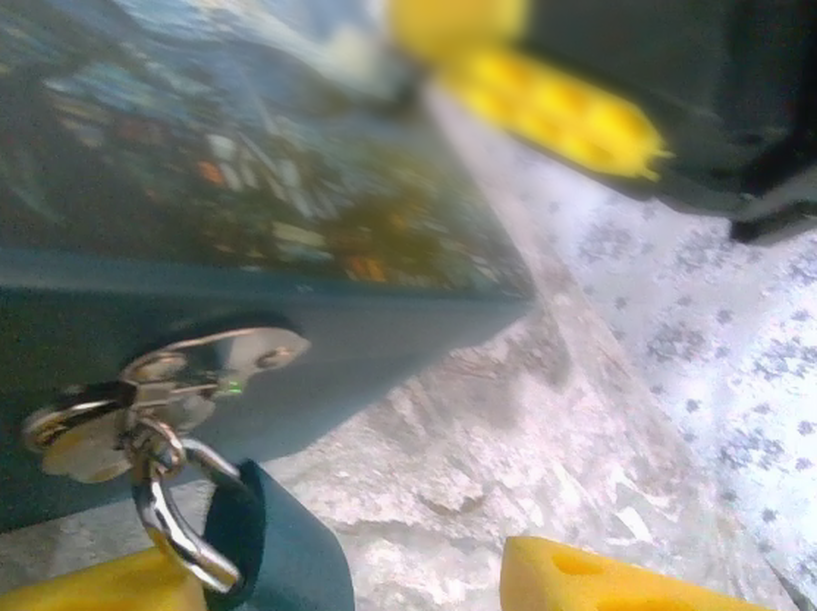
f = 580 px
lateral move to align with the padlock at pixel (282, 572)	left 0.011 m
